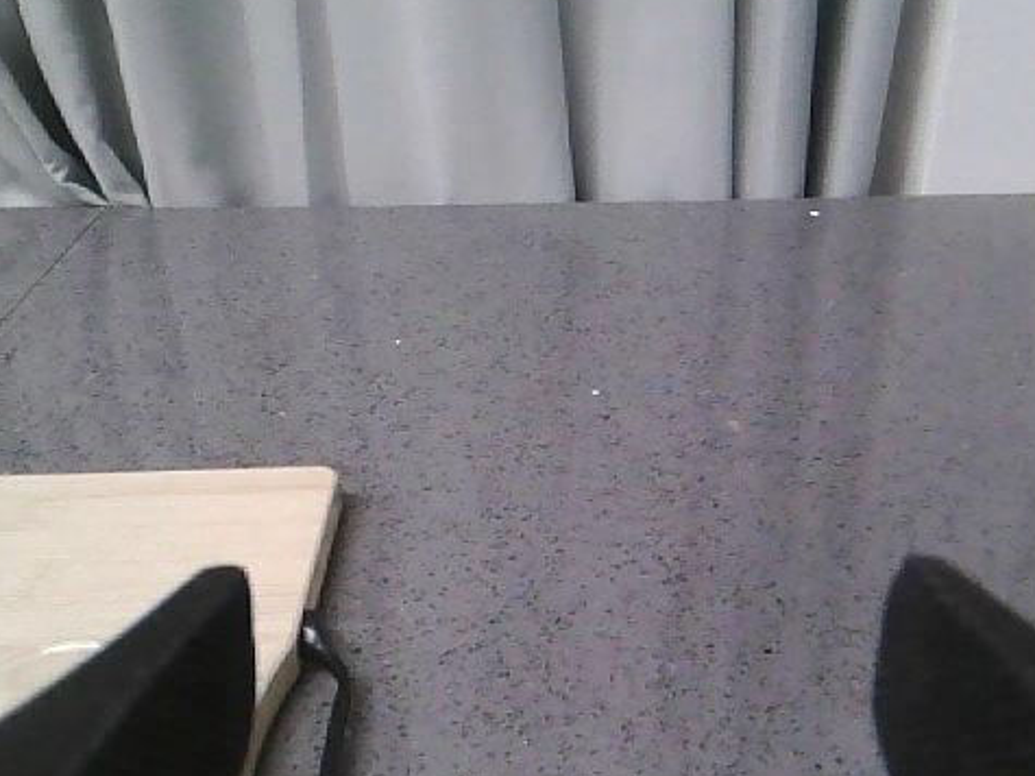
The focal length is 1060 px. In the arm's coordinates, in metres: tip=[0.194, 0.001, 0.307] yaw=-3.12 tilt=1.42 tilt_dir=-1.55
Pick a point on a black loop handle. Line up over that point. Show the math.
Black loop handle: pixel (312, 748)
Going straight down, the gripper lands: below the image
Gap right in the image ≈ -0.086 m
Gap up in the image ≈ 0.154 m
Image right, in the arm's axes = (cos(yaw), sin(yaw)) = (cos(-3.12), sin(-3.12)) = (-1.000, -0.022)
Image up, in the arm's axes = (-sin(yaw), cos(yaw)) = (0.022, -1.000)
Move = gap right × image right + gap up × image up = -0.086 × (-1.000, -0.022) + 0.154 × (0.022, -1.000) = (0.089, -0.152) m
Target = tip + move = (0.194, 0.001) + (0.089, -0.152) = (0.283, -0.151) m
Distance to move = √(0.089² + (-0.152)²) = 0.176 m
Lined up before moving (within 0.02 m)? 0.176 ≥ 0.02, so no
